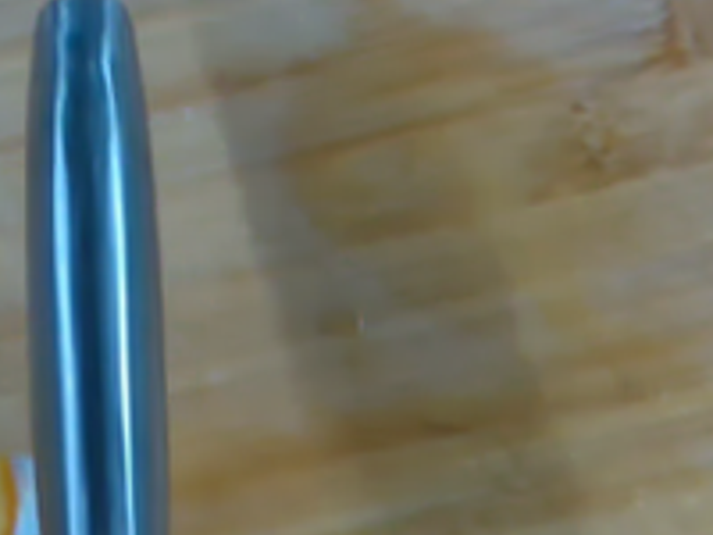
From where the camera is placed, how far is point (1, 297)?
1.046ft

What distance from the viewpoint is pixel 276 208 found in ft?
1.077

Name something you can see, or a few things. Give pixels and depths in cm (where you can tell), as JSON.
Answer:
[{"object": "blade", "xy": [101, 315]}, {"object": "board", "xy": [575, 265], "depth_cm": 33.1}]

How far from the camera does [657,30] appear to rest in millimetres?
343

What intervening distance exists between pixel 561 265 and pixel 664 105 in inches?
1.58

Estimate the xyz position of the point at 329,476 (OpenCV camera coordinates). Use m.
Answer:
(-0.005, 0.041, 0.318)

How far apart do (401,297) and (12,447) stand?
0.083 metres

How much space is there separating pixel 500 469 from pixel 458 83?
0.079 meters

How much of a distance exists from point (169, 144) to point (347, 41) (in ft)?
0.142

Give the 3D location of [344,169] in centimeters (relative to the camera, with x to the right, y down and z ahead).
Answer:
(-0.2, -2.0, 33.1)

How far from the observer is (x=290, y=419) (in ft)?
1.049

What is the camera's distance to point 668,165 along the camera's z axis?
337 millimetres

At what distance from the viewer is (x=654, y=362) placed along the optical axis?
329 mm

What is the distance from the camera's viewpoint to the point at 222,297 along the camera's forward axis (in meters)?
0.323

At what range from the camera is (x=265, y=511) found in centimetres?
31.5
